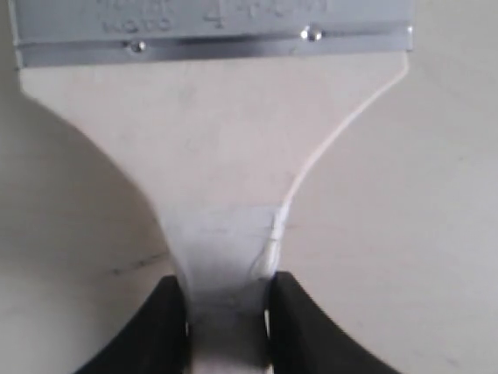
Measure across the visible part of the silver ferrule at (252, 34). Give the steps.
Actual size ≈ 9.0 cm
Edges: (13, 34), (411, 34)
Size in pixels = 411 − 13 = 398 px
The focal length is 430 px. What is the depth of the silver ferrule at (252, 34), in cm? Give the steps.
Distance from the camera = focal length × actual size ÷ size in pixels = 430 × 9.0 ÷ 398 = 9.7 cm
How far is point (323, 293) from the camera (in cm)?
14.7
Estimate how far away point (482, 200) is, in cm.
14.2
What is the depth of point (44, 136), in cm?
13.7
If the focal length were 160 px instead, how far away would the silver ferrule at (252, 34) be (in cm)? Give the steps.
Distance from the camera = focal length × actual size ÷ size in pixels = 160 × 9.0 ÷ 398 = 3.6 cm
